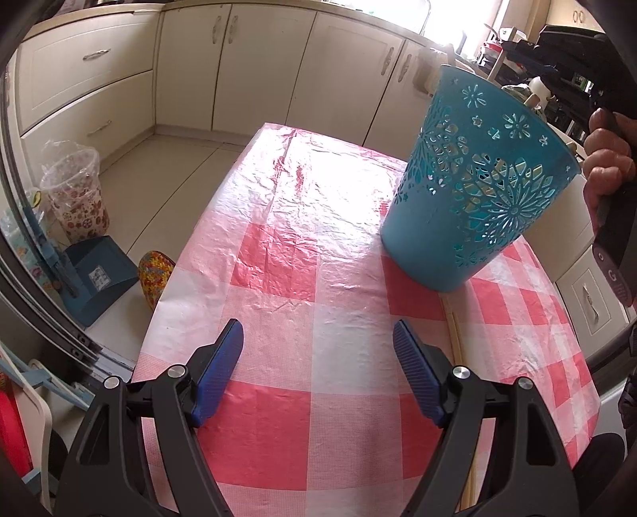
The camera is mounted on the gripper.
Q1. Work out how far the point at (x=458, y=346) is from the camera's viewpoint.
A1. 16.1 centimetres

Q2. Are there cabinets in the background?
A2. Yes, cream ones.

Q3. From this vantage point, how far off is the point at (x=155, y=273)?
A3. 45.6 centimetres

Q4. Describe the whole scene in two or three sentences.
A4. A table with a red and white checked cover stands in a kitchen, with a teal basket patterned with cut-out flowers on it. Black gripper jaws with blue pads reach in from the bottom of the view. Behind the table are cream cabinets, a pale tiled floor and a blue dustpan.

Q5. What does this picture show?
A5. It shows a two-jawed gripper over a checked kitchen table that holds a teal basket with a floral cut-out pattern.

